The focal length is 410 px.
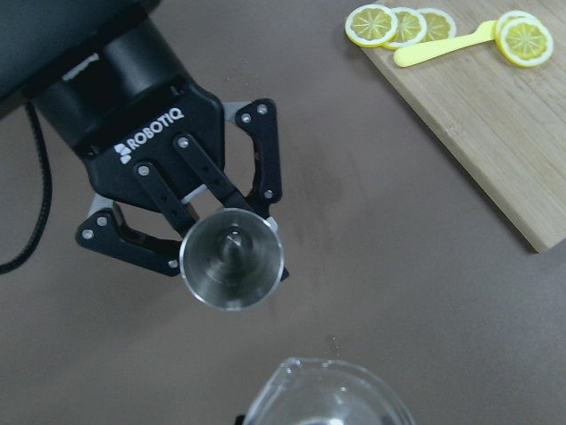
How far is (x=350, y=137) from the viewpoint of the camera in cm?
44.6

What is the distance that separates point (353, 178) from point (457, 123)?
0.397 ft

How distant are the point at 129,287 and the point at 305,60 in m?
0.319

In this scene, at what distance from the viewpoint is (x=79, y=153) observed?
209 mm

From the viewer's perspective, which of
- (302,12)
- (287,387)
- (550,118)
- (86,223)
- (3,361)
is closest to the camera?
(86,223)

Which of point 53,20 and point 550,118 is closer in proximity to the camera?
point 53,20

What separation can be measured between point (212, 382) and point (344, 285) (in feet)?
0.489

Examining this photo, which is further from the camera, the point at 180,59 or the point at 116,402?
the point at 180,59

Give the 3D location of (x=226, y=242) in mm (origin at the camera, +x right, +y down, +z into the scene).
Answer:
(-30, 16, 218)

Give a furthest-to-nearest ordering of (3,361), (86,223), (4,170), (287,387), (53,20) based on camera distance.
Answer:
(4,170) > (3,361) > (287,387) > (86,223) > (53,20)

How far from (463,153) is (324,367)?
0.250 m

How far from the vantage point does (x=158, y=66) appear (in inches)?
7.84

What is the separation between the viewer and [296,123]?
45.6cm

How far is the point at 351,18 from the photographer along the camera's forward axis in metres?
0.475

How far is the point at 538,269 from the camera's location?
1.272 ft

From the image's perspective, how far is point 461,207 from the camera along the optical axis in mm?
413

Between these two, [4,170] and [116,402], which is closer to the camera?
[116,402]

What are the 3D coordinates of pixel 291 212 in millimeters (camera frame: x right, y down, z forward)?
(9, 0, 422)

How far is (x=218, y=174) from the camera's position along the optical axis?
21.8 centimetres

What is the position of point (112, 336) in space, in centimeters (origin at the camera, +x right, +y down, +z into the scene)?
(-16.0, 11.6, 38.9)

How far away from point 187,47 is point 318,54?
0.520 ft

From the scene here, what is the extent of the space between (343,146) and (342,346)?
20.4cm

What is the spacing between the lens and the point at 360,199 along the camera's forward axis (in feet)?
1.383
